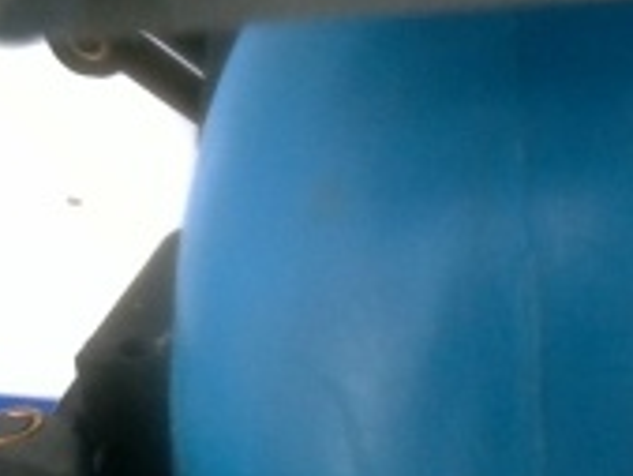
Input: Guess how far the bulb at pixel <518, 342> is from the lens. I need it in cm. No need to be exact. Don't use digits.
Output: Six centimetres
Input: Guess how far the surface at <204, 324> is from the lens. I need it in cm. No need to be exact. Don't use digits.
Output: Seven centimetres
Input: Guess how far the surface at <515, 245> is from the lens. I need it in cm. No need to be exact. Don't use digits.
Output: Six centimetres
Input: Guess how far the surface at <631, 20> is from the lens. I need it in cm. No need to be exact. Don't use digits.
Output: Six centimetres
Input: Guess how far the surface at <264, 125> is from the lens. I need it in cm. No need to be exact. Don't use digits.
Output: Seven centimetres
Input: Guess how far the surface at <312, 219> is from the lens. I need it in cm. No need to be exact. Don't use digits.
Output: Seven centimetres
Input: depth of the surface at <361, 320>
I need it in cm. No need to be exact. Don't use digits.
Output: Six centimetres
